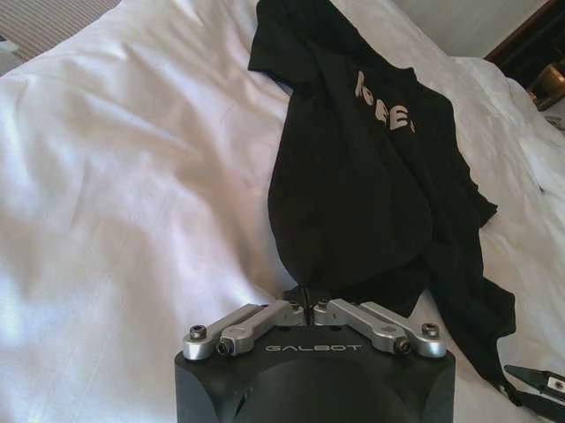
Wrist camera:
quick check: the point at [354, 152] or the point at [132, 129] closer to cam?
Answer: the point at [132, 129]
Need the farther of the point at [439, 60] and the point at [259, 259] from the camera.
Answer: the point at [439, 60]
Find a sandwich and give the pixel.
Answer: No sandwich in view, so I can't say.
